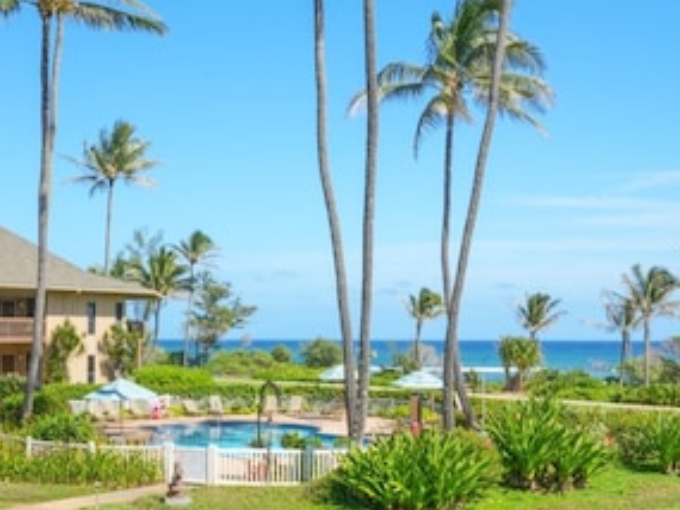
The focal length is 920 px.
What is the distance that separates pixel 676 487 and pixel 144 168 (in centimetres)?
4502

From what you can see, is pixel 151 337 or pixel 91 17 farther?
pixel 151 337

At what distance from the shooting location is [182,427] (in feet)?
119

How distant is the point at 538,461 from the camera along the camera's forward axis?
2084 centimetres

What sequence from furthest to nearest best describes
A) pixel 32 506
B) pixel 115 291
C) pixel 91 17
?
pixel 115 291, pixel 91 17, pixel 32 506

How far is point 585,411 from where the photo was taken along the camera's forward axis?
3465cm

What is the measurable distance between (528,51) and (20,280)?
2357 cm

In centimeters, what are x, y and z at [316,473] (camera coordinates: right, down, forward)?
(-59, 518, 2159)

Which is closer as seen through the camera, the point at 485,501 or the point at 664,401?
the point at 485,501

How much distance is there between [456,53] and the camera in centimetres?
3337

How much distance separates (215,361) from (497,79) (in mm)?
44992

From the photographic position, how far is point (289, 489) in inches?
814

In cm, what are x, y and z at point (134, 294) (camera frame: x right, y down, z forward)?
(-1006, 193, 4424)

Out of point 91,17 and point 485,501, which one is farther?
point 91,17

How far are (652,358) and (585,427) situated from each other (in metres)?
40.2

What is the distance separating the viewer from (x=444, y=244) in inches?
1355

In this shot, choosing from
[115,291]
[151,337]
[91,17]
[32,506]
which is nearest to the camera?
[32,506]

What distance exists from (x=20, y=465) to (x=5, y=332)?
729 inches

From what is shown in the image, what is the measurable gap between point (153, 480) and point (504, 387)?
126 feet

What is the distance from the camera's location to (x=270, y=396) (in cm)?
4224

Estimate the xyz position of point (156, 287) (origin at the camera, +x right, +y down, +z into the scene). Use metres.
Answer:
(-11.93, 2.10, 58.71)

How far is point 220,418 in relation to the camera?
130 ft

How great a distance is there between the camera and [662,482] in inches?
871
